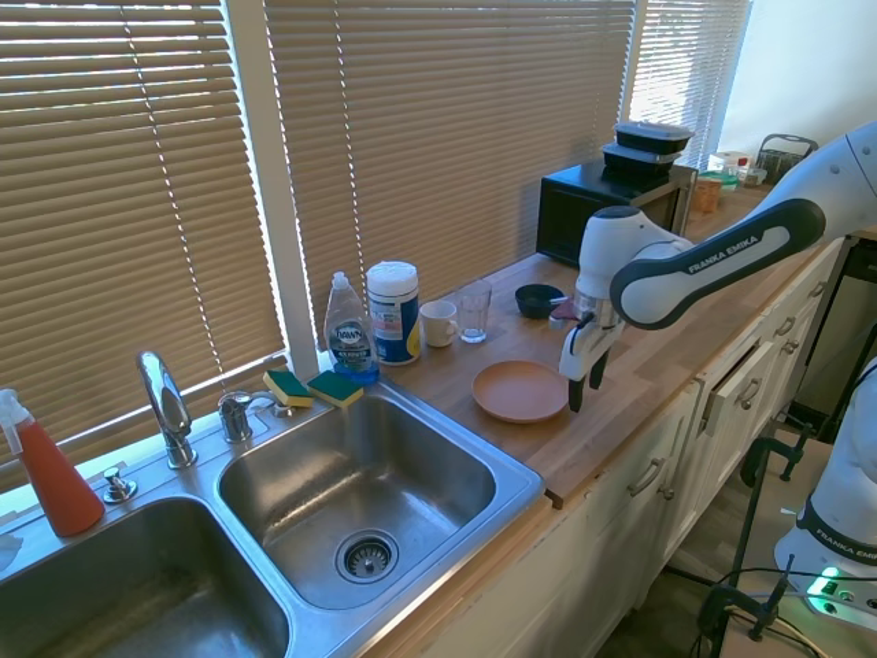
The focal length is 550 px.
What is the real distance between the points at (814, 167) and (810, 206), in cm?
5.2
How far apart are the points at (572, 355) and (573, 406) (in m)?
0.141
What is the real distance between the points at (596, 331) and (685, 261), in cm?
20.9
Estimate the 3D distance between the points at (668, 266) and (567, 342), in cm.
20.4
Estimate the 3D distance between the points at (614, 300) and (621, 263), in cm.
8.4
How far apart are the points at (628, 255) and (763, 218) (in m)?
0.201
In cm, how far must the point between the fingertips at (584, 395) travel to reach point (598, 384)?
4.1
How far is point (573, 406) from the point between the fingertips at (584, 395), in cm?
4.8
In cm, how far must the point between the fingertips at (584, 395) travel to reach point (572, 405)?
4.9
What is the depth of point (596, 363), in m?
1.000
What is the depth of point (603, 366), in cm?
99.7
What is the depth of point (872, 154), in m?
0.596
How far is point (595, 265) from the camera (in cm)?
83.1
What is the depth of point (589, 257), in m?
0.833
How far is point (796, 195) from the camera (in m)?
0.633
